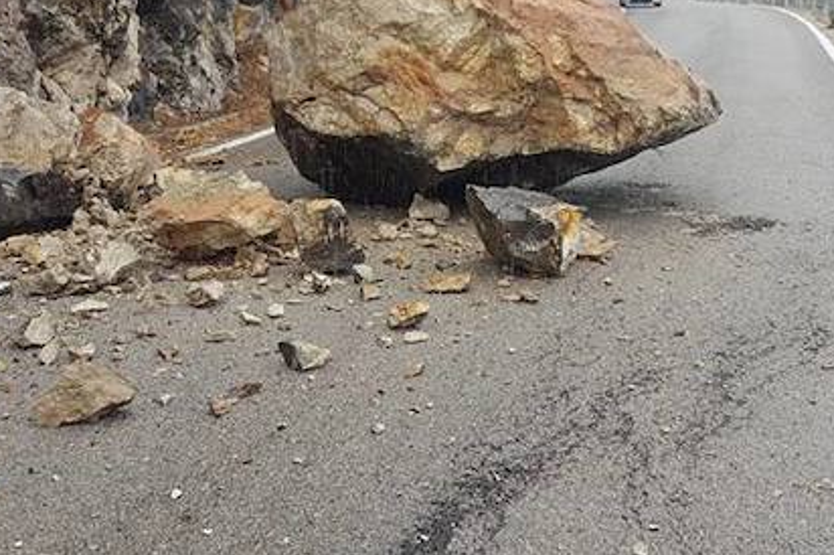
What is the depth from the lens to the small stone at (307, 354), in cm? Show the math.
Edge pixels: (279, 355), (331, 356)
Actual size across the view ≈ 21.4 cm
Size in the image = √((331 − 279)² + (356 − 355)²) = 52 px
Focal length ≈ 1120 px
Distance = focal length × actual size ÷ size in the image = 1120 × 21.4 ÷ 52 = 460.9 cm
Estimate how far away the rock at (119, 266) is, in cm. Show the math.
Edge pixels: (93, 263), (138, 263)
Actual size across the view ≈ 23.6 cm
Size in the image = 138 − 93 = 45 px
Distance = focal length × actual size ÷ size in the image = 1120 × 23.6 ÷ 45 = 587.4 cm
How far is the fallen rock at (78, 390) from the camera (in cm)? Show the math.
Edge pixels: (35, 407), (135, 390)
Actual size across the view ≈ 37.8 cm
Size in the image = √((135 − 35)² + (407 − 390)²) = 101 px
Distance = focal length × actual size ÷ size in the image = 1120 × 37.8 ÷ 101 = 419.2 cm
